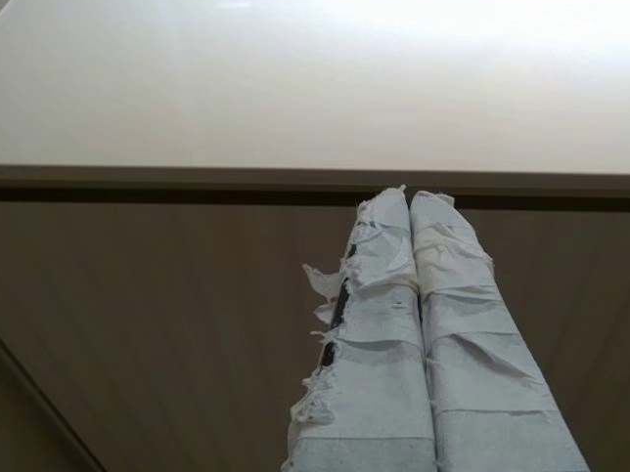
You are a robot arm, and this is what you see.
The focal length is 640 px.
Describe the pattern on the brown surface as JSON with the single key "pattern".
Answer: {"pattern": "faint parallel stripes"}
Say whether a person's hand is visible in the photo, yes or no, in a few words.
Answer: No, none visible.
When you look at this photo, can you tell me which of the two, the point at x=279, y=228 or the spot @ x=168, y=334, is positioned farther away from the camera that took it?
Answer: The spot @ x=168, y=334.
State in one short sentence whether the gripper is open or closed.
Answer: The gripper is closed.
